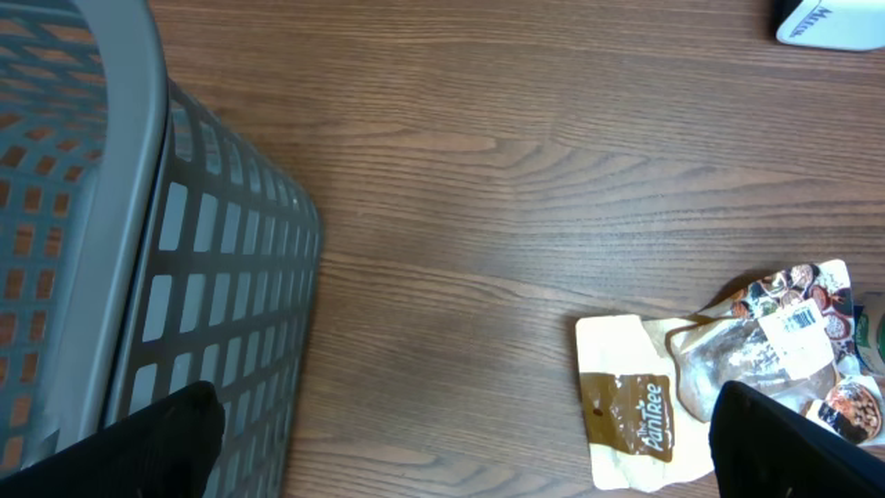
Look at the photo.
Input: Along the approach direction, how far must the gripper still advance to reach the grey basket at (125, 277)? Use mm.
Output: 49 millimeters ahead.
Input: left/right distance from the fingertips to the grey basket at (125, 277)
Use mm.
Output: I'd say 98 millimeters to the left.
